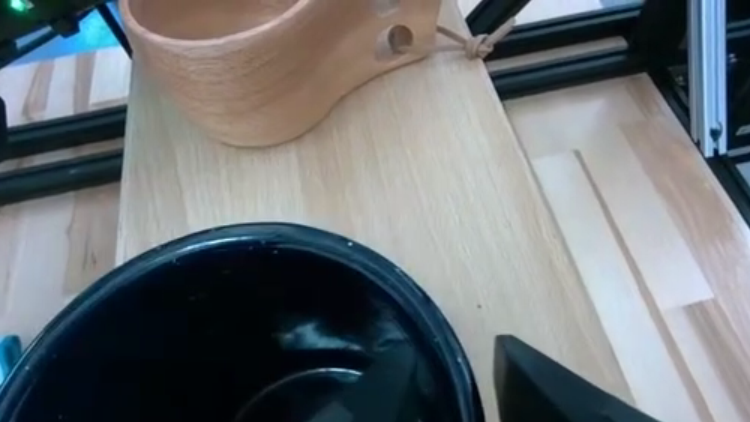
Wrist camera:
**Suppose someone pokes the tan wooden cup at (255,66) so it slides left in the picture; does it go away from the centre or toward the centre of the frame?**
away from the centre

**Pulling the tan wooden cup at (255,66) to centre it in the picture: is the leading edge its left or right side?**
right

